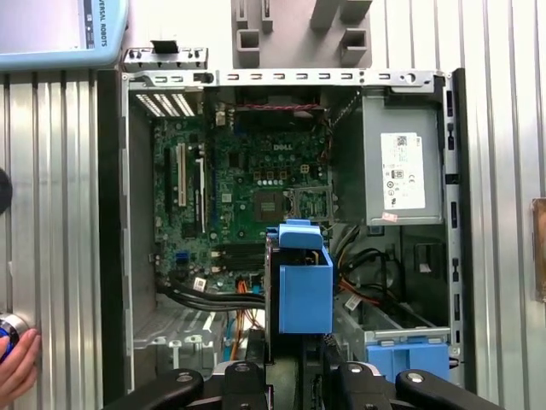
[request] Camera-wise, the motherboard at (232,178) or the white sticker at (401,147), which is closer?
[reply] white sticker
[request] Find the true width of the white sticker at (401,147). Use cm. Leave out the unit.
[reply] 4.1
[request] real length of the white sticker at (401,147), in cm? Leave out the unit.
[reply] 7.7
